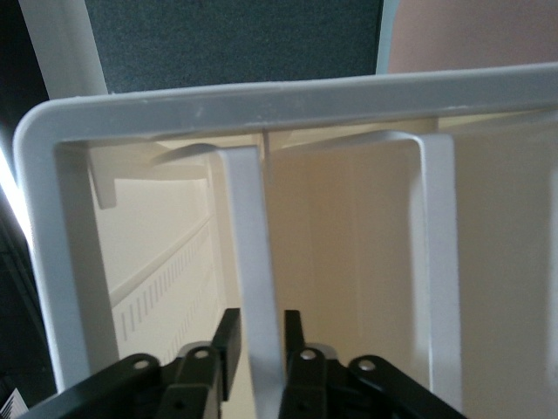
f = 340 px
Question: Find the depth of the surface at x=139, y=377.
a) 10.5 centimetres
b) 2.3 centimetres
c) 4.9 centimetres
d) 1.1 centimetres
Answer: a

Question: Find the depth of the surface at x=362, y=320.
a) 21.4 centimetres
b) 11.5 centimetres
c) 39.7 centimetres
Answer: a

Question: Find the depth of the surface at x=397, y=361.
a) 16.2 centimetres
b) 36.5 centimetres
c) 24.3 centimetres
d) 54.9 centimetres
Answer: a

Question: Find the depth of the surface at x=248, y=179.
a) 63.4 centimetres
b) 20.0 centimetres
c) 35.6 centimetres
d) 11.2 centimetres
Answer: d

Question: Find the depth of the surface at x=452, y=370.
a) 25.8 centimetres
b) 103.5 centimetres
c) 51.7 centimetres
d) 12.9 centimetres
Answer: d

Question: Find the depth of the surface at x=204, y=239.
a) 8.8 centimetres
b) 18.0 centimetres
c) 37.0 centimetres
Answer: c

